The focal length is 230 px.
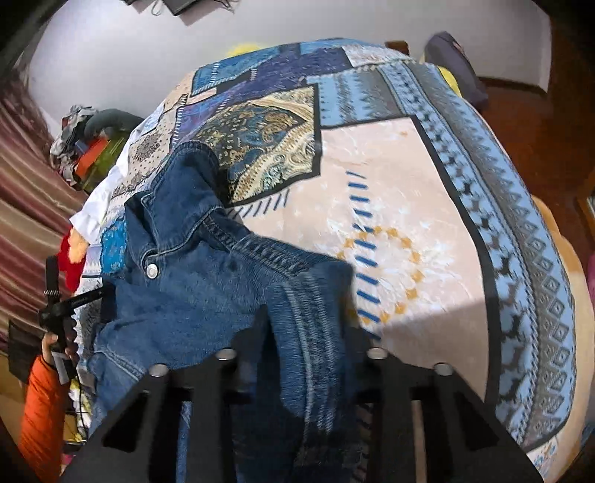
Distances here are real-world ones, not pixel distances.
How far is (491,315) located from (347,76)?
1.005 ft

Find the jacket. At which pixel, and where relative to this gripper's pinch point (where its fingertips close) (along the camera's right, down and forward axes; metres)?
(193, 282), offset (-0.091, -0.009, 0.049)

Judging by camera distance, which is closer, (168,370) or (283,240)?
(168,370)

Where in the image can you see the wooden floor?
(539, 123)

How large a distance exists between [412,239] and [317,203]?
70 mm

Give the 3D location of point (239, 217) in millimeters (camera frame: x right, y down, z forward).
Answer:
(-54, -29, 195)

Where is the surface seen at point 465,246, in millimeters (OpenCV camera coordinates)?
(90, -2, 101)

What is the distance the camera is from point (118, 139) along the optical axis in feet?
3.641

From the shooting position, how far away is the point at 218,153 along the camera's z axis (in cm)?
22.2

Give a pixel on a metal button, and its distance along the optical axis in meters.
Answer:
(151, 270), 0.222 meters

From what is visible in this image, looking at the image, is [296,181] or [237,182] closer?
[296,181]

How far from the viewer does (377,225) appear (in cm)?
12.9

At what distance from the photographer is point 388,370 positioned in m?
0.066

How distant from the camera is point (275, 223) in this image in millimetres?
172

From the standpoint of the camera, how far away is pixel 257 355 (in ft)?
0.257

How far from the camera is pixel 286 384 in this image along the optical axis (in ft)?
0.282

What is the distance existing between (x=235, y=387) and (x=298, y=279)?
64 millimetres

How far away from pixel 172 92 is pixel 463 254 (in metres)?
0.799

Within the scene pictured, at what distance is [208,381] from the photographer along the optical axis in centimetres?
6.2

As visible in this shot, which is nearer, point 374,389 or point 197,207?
point 374,389
